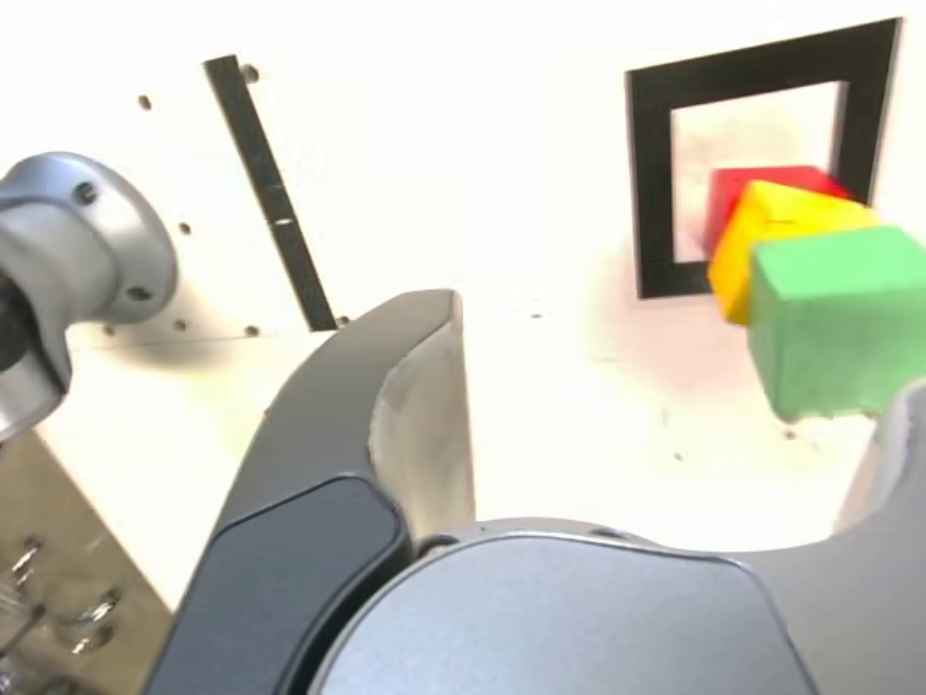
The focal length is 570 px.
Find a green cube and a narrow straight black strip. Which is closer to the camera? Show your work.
Green cube: pixel (837, 332), depth ≈ 15.0 cm
Narrow straight black strip: pixel (223, 71), depth ≈ 26.8 cm
Compare the depths: 15.0 < 26.8
Answer: green cube
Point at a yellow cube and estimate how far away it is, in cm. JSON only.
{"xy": [773, 210], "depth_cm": 18.0}
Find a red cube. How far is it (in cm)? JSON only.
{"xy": [728, 181], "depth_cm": 23.2}
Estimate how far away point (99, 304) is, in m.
0.320
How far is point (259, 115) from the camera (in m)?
0.276
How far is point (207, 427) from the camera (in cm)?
41.0
